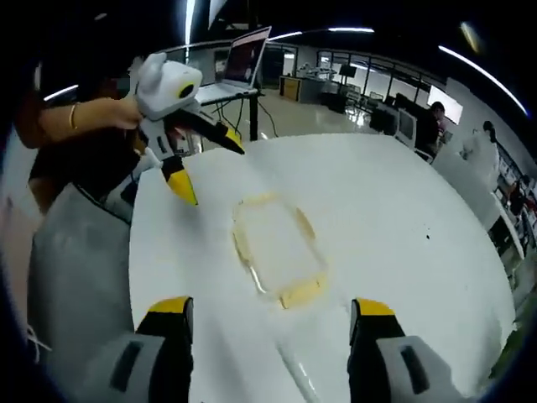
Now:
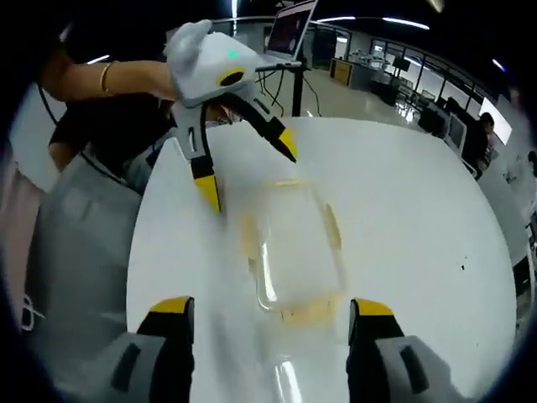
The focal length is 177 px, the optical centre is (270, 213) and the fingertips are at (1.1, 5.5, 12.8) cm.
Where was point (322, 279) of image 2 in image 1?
[306, 265]
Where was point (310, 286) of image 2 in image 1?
[298, 272]
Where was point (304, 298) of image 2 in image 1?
[295, 282]
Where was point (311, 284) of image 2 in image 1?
[298, 270]
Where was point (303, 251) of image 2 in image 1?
[284, 247]
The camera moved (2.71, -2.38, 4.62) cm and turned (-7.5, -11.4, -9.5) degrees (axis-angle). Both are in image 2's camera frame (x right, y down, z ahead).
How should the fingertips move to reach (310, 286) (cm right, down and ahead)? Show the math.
In image 1: (298, 272)
Lens distortion: too large to triangulate
Estimated depth ≈ 19.3 cm
Right of the camera ≈ 4.8 cm
Down from the camera ≈ 8.7 cm
From the fingertips = (right, down, depth) - fingertips = (4.8, 8.7, 19.3) - (1.1, 5.5, 12.8) = (3.7, 3.2, 6.5) cm
Between the fingers? no
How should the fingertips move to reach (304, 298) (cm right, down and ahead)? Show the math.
In image 1: (295, 282)
Lens distortion: too large to triangulate
Estimated depth ≈ 18.5 cm
Right of the camera ≈ 3.9 cm
Down from the camera ≈ 9.8 cm
From the fingertips = (right, down, depth) - fingertips = (3.9, 9.8, 18.5) - (1.1, 5.5, 12.8) = (2.8, 4.3, 5.7) cm
Between the fingers? no
